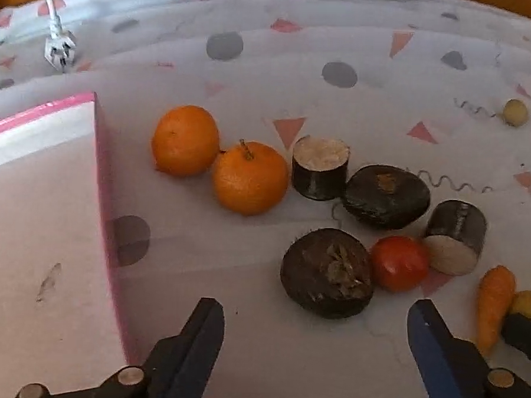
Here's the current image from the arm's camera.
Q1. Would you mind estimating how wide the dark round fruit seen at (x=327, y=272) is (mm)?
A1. Close to 43 mm.

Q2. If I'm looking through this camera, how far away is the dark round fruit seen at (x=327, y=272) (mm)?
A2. 159 mm or so.

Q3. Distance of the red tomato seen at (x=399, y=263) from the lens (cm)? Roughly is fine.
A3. About 17 cm.

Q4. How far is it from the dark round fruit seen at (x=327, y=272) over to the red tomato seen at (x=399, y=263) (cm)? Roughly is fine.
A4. My estimate is 4 cm.

